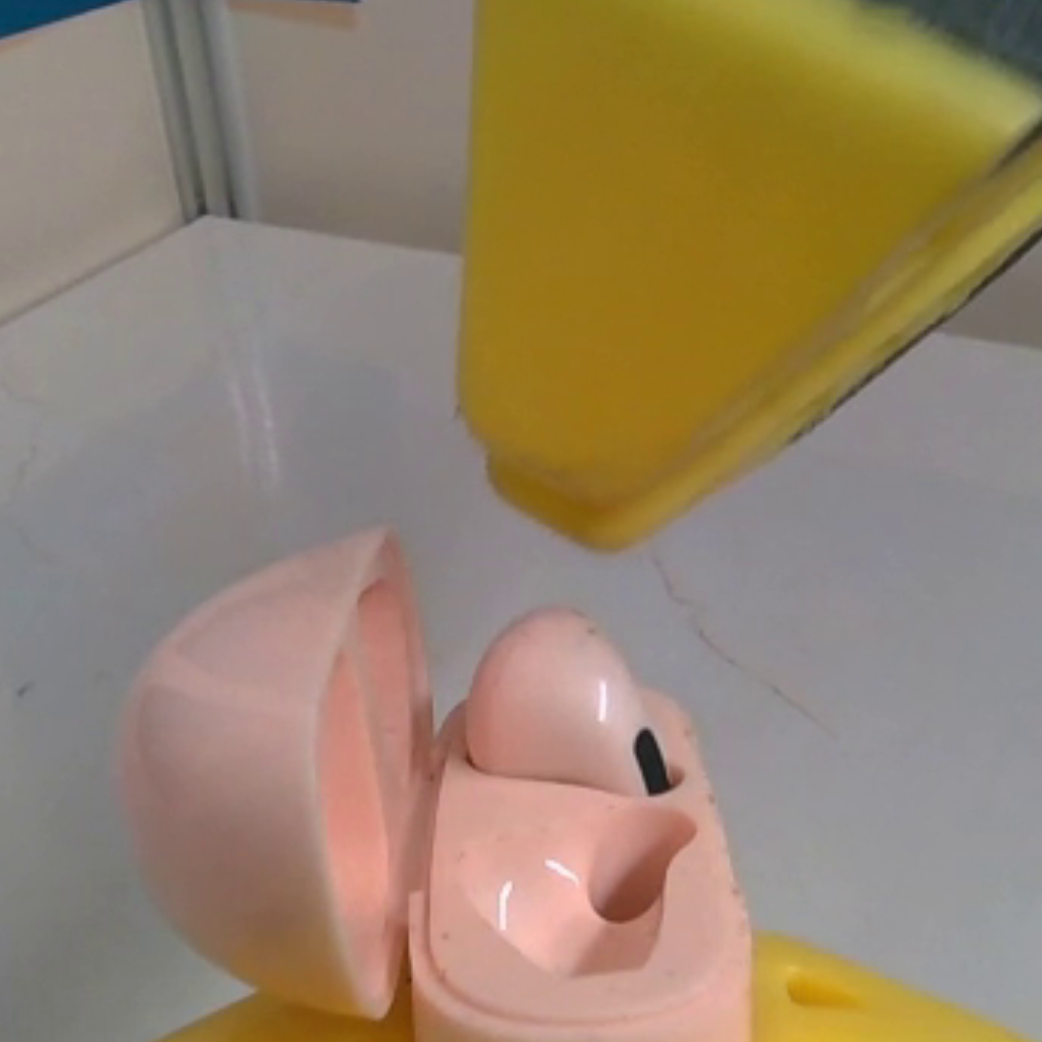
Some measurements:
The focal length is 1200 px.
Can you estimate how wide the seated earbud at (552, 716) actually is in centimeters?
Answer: 1.3 centimetres
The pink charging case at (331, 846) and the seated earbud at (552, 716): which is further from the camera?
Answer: the seated earbud
